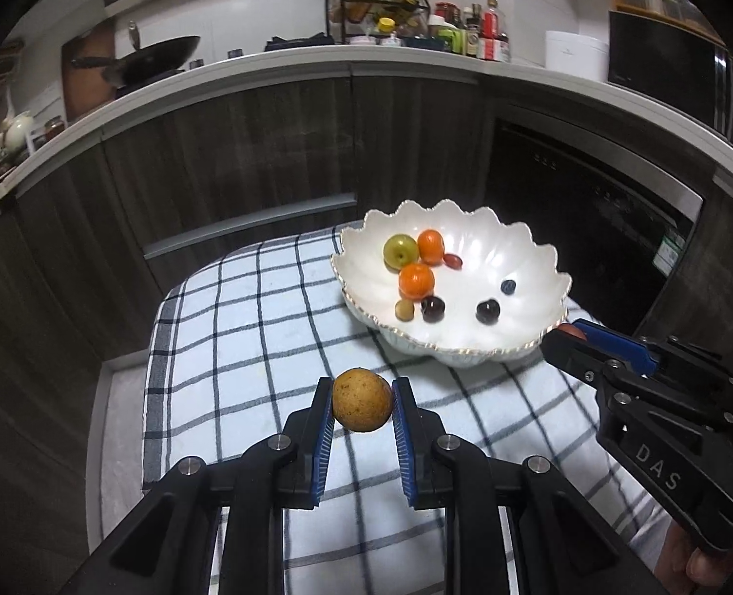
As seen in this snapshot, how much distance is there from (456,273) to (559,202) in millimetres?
418

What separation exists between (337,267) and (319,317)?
6.6 centimetres

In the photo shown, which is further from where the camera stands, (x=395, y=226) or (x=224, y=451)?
(x=395, y=226)

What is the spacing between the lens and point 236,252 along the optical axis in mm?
465

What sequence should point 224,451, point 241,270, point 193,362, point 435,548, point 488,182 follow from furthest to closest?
point 488,182 → point 241,270 → point 193,362 → point 224,451 → point 435,548

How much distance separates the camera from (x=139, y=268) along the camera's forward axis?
0.627 metres

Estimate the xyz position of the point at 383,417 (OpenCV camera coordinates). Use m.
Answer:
(0.006, 0.044, 0.104)

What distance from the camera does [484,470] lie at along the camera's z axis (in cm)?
6.3

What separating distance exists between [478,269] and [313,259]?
241 mm

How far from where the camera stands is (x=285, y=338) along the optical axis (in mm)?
326

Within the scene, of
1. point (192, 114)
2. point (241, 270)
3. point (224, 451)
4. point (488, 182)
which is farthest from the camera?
point (488, 182)

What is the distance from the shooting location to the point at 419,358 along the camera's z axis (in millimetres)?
306

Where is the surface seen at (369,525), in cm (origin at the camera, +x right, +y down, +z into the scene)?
(0.3, 17.3, 18.1)

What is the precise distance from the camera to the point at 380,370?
29.5 centimetres

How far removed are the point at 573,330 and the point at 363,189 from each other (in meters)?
0.693

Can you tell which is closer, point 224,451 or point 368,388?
point 368,388

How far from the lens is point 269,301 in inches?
14.59

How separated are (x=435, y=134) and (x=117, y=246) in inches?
34.52

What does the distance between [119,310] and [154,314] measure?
12.1 centimetres

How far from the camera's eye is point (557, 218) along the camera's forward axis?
59.6 centimetres

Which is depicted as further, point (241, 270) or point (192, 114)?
point (192, 114)

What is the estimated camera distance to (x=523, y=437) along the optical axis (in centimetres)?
22.7

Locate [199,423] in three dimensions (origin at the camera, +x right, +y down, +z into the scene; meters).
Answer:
(-0.163, 0.121, 0.241)
